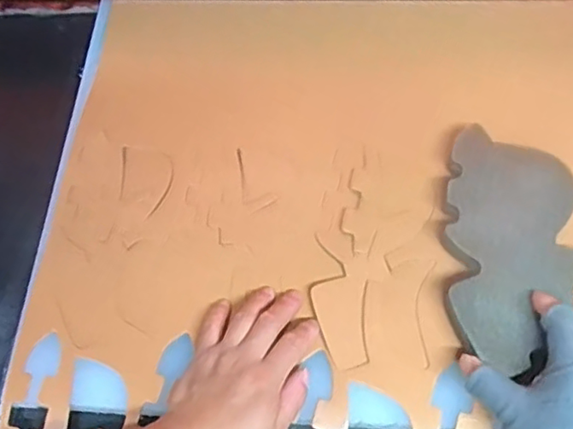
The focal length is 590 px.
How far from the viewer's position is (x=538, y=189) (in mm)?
491

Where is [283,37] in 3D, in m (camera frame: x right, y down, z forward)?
(-0.004, -0.191, 0.653)

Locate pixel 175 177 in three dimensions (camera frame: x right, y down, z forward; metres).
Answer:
(-0.102, -0.034, 0.540)

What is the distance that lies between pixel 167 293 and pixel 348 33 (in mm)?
342

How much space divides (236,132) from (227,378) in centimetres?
24.8

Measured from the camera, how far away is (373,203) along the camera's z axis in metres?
0.514

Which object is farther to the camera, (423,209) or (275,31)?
(275,31)

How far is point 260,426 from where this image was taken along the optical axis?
40.9cm

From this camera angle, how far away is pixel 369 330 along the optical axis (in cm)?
46.3

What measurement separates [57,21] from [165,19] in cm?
13.3

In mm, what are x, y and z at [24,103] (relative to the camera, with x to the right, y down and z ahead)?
(-276, -117, 614)

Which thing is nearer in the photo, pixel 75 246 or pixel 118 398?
pixel 118 398

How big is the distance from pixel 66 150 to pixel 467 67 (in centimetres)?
41.0

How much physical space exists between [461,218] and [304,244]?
128mm

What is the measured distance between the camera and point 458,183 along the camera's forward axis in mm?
498

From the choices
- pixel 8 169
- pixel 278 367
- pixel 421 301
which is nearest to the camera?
pixel 278 367

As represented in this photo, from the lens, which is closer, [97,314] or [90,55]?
[97,314]

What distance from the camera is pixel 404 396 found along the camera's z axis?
0.441 metres

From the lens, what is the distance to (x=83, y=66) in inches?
24.42

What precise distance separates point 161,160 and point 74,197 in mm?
87

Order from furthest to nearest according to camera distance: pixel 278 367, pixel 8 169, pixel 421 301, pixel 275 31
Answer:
pixel 275 31, pixel 8 169, pixel 421 301, pixel 278 367

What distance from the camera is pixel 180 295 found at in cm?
48.8

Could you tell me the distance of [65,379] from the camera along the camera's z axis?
465 mm
